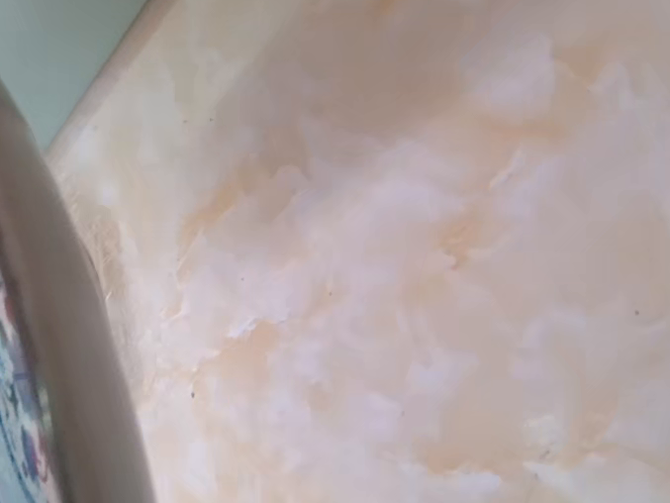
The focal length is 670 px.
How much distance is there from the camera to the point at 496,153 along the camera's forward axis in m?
0.205

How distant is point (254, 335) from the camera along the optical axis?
0.849ft

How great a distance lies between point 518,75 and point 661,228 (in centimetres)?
4.9

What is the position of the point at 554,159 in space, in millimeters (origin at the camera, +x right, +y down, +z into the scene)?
(54, -23, 197)

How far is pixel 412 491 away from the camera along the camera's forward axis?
0.233m

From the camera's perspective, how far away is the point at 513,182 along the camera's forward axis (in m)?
0.204

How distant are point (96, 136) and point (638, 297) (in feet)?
0.719

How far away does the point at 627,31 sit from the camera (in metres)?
0.185

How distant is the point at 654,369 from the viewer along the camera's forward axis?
7.60 inches

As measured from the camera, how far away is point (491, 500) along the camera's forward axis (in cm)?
21.9

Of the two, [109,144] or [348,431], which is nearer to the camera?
[348,431]

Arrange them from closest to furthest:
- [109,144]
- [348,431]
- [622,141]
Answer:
[622,141]
[348,431]
[109,144]

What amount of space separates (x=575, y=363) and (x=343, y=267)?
2.80 inches

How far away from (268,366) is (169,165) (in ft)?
0.288

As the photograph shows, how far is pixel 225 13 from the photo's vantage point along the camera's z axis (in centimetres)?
24.8

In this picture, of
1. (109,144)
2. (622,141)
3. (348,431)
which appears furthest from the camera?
(109,144)

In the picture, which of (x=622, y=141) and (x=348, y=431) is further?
(x=348, y=431)

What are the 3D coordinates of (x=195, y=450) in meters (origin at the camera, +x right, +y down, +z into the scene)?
(-0.061, 0.080, 0.284)

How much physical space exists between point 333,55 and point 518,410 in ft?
0.378

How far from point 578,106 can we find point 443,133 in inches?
1.38

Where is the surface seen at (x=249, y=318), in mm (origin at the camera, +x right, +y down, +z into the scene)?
(-35, 24, 259)

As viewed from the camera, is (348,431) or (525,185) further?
(348,431)

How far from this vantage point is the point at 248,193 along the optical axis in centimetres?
25.2
